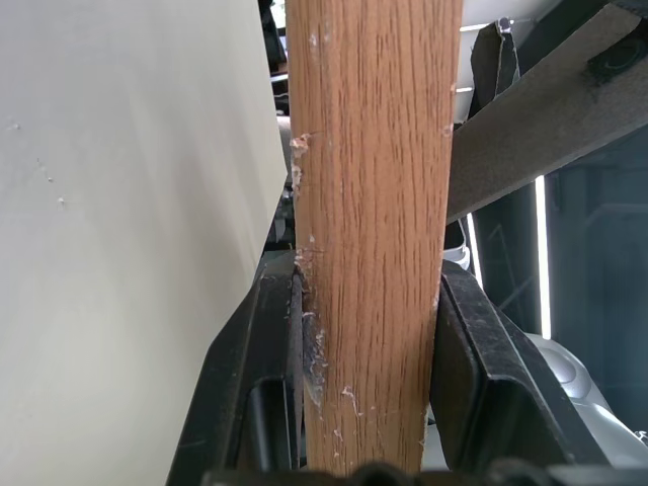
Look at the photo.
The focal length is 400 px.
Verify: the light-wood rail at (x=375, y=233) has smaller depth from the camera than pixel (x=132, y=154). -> yes
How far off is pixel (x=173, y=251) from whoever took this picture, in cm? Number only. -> 23
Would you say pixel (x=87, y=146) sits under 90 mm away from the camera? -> no
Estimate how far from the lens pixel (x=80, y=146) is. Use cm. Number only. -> 15
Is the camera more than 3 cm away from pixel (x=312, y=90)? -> yes
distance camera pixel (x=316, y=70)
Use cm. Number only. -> 7
